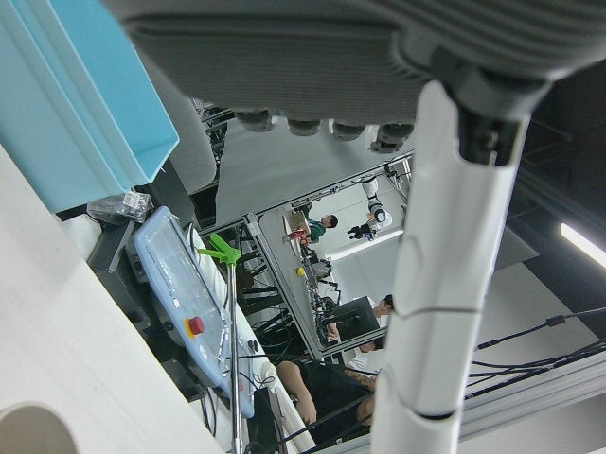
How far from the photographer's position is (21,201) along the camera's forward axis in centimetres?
46.1

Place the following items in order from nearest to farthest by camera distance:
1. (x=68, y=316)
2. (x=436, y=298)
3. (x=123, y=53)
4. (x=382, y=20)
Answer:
(x=382, y=20) < (x=436, y=298) < (x=68, y=316) < (x=123, y=53)

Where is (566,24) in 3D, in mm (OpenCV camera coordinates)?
(36, -28, 60)

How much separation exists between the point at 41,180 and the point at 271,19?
0.507 m

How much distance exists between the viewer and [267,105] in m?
0.096

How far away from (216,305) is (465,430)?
518mm

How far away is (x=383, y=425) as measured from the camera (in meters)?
0.120

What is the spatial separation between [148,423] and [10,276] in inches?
9.81

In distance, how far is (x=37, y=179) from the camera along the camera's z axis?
1.606 ft

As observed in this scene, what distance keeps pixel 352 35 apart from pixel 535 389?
0.796 meters

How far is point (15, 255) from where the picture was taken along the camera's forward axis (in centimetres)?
42.5

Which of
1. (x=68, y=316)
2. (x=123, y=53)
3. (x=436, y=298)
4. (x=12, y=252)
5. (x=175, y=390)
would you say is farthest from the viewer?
(x=123, y=53)

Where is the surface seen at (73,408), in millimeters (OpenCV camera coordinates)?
(-225, 179, 426)

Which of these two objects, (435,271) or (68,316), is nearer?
(435,271)

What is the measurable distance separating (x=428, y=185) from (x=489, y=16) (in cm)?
3.4

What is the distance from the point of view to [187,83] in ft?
0.297

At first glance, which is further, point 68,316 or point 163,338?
point 163,338

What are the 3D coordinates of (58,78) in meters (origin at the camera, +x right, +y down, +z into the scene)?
(-0.255, -0.153, 0.453)

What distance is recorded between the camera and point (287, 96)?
93 mm

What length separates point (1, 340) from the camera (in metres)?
0.373

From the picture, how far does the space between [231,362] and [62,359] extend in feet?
1.630

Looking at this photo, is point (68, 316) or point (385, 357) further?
point (68, 316)

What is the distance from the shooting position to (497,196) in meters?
0.083
